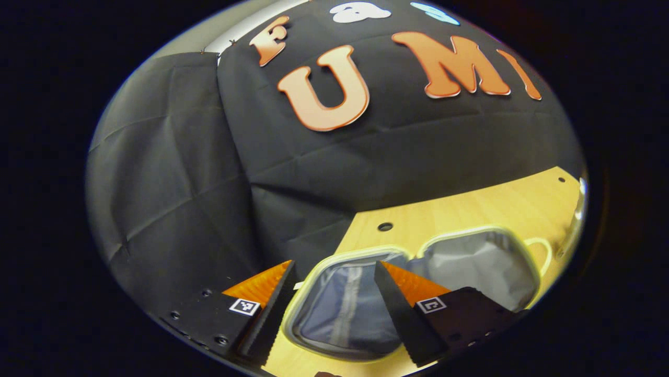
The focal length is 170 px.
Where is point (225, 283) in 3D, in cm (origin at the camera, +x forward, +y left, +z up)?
(46.3, 43.0, -41.1)

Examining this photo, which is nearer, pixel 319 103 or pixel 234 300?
pixel 234 300

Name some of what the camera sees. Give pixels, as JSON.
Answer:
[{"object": "open suitcase", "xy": [472, 262]}]

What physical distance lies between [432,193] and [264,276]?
2.119ft

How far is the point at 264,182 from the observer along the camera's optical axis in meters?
0.729

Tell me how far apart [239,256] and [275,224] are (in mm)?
257

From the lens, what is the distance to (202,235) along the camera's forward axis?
468 millimetres

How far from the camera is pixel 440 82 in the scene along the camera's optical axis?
1.090 feet

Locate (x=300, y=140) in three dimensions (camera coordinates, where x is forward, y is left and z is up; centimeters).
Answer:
(60.6, 12.8, 22.1)

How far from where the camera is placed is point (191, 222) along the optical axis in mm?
442

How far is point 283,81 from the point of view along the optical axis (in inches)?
18.70

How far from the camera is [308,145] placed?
2.000 ft

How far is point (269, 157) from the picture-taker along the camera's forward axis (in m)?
0.672

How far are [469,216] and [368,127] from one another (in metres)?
0.486

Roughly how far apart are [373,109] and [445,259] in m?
0.529

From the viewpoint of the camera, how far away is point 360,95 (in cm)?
44.5

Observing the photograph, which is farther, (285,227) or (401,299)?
(285,227)

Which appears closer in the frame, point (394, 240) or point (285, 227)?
point (394, 240)
